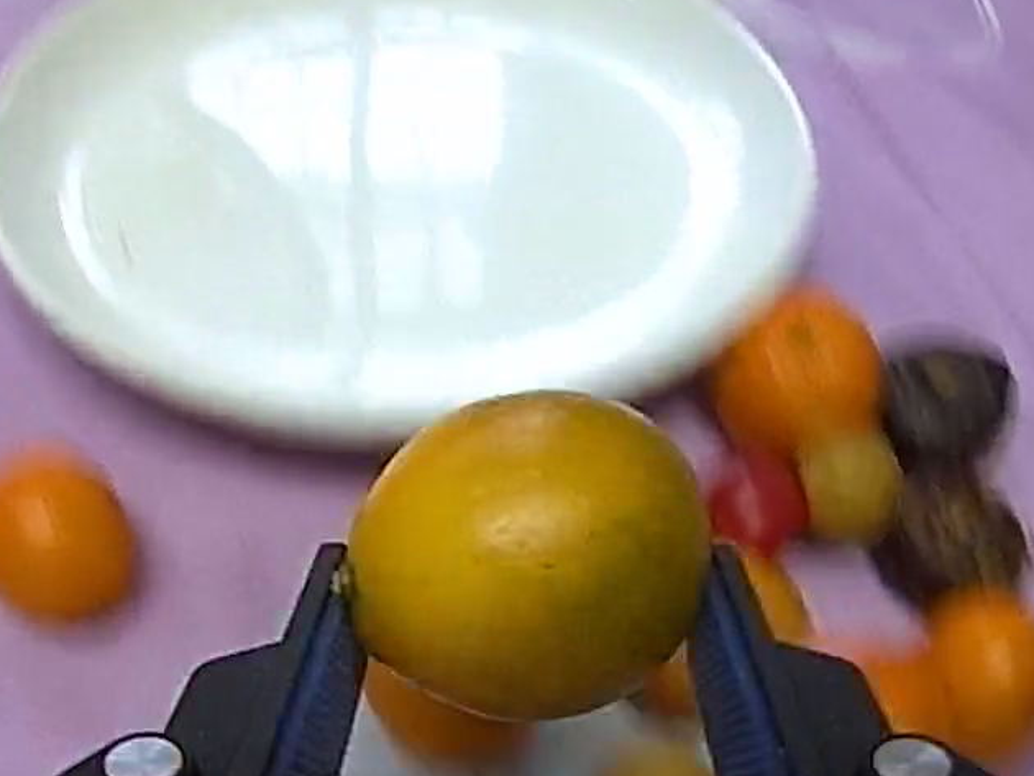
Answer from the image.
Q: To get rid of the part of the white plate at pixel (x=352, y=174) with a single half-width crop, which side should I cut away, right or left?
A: left
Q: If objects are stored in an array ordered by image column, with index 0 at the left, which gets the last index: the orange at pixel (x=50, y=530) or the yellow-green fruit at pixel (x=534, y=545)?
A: the yellow-green fruit
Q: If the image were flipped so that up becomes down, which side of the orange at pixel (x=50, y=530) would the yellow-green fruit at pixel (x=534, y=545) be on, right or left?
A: right
